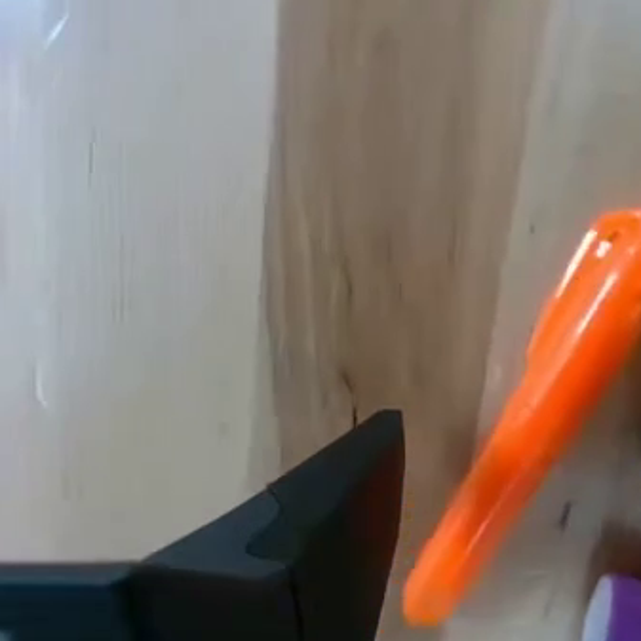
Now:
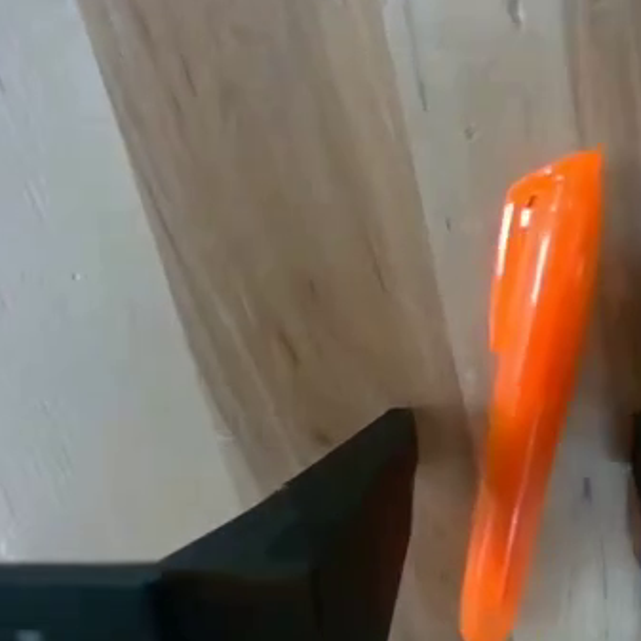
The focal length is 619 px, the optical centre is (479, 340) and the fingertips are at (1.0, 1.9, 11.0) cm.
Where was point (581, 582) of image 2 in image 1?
[528, 599]
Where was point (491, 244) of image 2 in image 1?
[559, 263]
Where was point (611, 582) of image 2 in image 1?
[555, 607]
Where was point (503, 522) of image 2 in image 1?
[471, 525]
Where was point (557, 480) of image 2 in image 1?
[541, 498]
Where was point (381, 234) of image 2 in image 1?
[467, 224]
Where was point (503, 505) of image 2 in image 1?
[477, 510]
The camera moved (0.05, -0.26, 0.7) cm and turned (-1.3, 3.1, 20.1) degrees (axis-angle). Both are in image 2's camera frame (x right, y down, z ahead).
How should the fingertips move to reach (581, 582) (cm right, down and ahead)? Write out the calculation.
In image 1: (528, 599)
Lens distortion: small
With the camera's turn undone = (528, 599) rotated by (1.3, -3.1, -20.1) degrees = (577, 555)
Shift in y = 555 - 582 = -27 px
Pixels from centre = 555 - 340 = 215 px
Depth = (focal length × move down - pixels from centre × move ahead) / shift = (619 × (-0.26) - 215 × 0.7) / (-27) = (-160.94 - 150.5) / (-27) = -311.44 / (-27) = 11.5 cm
Right of the camera = (x - centre x) × depth / focal length = (581 - 479) × 11.5 / 619 = 1.9 cm
Down from the camera = (y - centre y) × depth / focal length = (582 - 340) × 11.5 / 619 = 4.5 cm
From the fingertips = (right, down, depth) - fingertips = (1.9, 4.5, 11.5) - (1.0, 1.9, 11.0) = (0.9, 2.6, 0.5) cm
Between the fingers? no
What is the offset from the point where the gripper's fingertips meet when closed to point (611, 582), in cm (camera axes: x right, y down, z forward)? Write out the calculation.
In image 1: (555, 607)
Lens distortion: small
With the camera's turn undone = (555, 607) rotated by (1.3, -3.1, -20.1) degrees = (604, 553)
Shift in y = 553 - 582 = -29 px
Pixels from centre = 553 - 340 = 213 px
Depth = (focal length × move down - pixels from centre × move ahead) / shift = (619 × (-0.26) - 213 × 0.7) / (-29) = (-160.94 - 149.1) / (-29) = -310.04 / (-29) = 10.7 cm
Right of the camera = (x - centre x) × depth / focal length = (611 - 479) × 10.7 / 619 = 2.3 cm
Down from the camera = (y - centre y) × depth / focal length = (582 - 340) × 10.7 / 619 = 4.2 cm
From the fingertips = (right, down, depth) - fingertips = (2.3, 4.2, 10.7) - (1.0, 1.9, 11.0) = (1.3, 2.3, -0.3) cm
Between the fingers? no
